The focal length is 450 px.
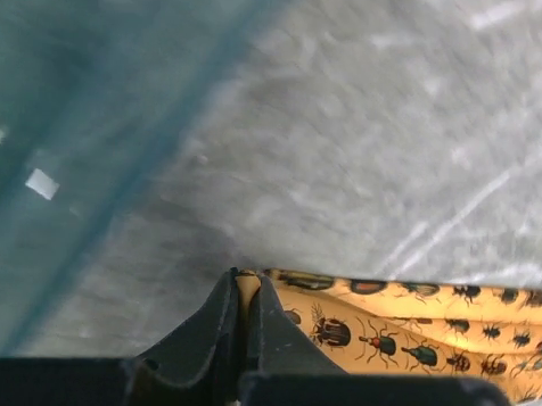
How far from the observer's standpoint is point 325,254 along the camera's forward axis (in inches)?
7.62

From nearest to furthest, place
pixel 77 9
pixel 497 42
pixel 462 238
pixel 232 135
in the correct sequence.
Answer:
1. pixel 77 9
2. pixel 232 135
3. pixel 497 42
4. pixel 462 238

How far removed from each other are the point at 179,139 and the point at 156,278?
0.054 meters

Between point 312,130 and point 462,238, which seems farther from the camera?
point 462,238

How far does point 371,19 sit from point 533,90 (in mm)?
92

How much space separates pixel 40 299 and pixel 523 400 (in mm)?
319

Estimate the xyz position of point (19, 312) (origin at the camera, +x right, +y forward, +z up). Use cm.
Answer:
(-8.8, 15.2, -3.8)

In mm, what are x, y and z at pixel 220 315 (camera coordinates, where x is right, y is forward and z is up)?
(-12, 103, -26)

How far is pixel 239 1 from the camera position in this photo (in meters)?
0.140

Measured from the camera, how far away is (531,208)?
0.234 m

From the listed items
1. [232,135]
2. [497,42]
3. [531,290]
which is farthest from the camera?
[531,290]

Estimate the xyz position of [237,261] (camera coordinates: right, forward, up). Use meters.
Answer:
(-0.013, 0.178, -0.023)

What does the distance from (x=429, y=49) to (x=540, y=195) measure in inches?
4.49

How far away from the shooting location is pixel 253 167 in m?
0.164

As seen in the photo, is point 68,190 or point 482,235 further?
point 482,235

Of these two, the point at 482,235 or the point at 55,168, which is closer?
the point at 55,168

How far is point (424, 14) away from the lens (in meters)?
0.165

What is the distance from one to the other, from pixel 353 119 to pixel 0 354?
0.156 metres

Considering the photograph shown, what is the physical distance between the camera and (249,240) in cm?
17.6

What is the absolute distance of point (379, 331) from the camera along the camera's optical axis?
0.216 meters

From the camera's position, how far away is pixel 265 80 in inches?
6.01

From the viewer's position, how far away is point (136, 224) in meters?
0.156

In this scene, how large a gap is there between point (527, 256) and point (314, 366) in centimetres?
22.3
